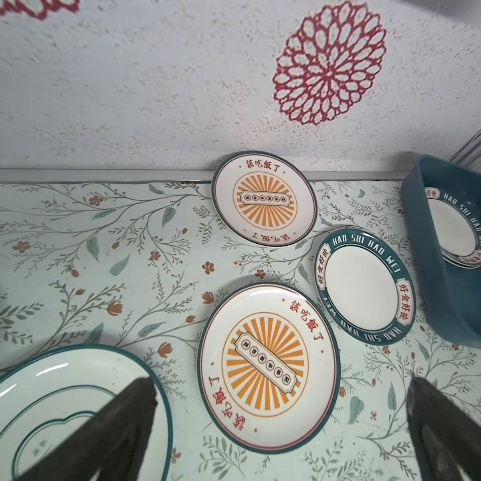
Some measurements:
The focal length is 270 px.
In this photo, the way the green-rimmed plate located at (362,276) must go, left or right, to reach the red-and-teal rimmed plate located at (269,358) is left.
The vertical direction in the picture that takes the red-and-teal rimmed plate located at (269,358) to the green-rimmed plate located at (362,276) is up.
